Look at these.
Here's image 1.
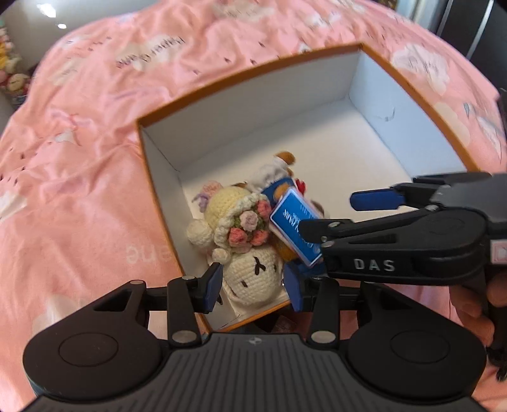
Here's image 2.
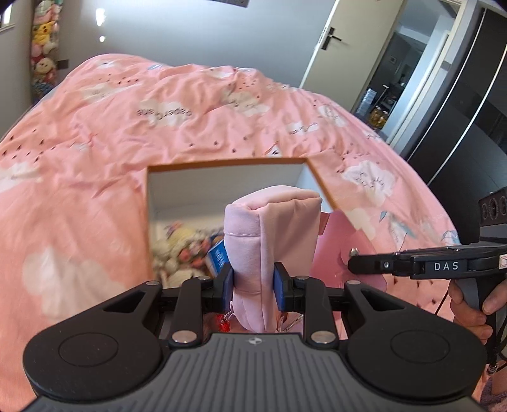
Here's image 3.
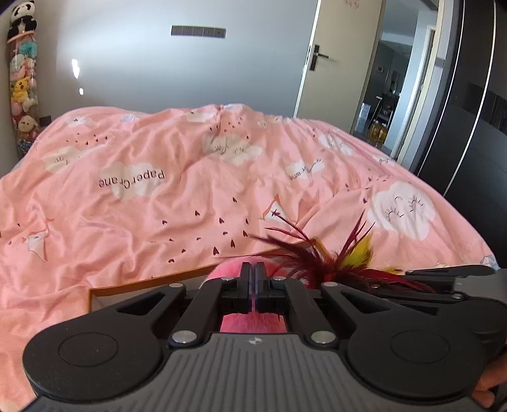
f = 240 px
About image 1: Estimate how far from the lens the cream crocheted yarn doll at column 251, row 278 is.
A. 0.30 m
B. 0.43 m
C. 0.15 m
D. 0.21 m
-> D
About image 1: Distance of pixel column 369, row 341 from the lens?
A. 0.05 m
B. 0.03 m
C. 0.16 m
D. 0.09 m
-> A
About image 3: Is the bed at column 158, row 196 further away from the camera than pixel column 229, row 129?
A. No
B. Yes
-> A
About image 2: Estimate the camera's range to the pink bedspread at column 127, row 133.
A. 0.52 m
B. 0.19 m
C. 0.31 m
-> A
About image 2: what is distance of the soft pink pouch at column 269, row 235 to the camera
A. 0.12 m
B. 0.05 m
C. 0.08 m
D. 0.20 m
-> A
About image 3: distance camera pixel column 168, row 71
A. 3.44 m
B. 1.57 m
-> B
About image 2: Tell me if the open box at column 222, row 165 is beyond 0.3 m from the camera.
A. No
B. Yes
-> B
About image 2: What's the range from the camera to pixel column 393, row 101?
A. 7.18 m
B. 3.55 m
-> B
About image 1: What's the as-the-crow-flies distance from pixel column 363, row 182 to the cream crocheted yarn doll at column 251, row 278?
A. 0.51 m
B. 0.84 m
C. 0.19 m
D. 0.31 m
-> C
